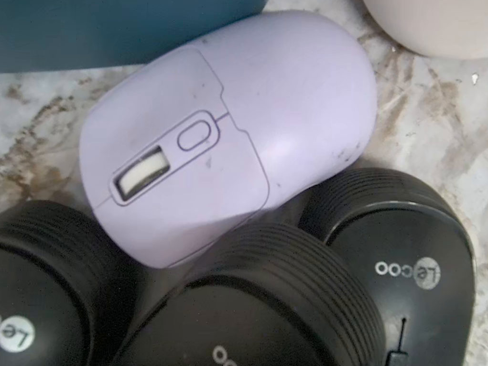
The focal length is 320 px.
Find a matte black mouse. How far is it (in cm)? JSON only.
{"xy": [13, 321], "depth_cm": 8.8}
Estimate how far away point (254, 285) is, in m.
0.076
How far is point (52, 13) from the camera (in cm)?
7.9
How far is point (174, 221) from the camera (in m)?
0.097
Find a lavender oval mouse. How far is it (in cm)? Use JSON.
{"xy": [242, 118], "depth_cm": 9.0}
